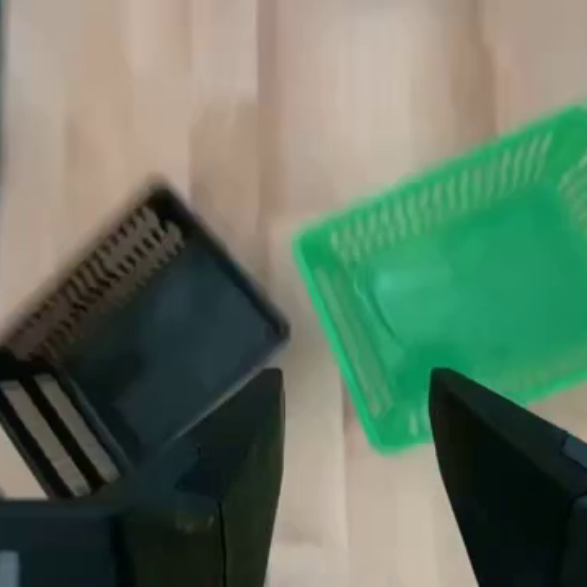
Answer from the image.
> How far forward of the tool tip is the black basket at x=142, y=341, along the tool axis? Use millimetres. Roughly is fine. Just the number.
205
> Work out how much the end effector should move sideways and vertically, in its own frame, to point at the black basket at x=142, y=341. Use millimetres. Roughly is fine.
left by 118; down by 87
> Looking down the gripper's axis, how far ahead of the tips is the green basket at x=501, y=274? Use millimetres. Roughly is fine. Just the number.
181
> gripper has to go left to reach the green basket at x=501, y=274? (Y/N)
N.
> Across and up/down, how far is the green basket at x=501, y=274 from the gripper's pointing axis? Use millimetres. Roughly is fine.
right by 92; down by 35
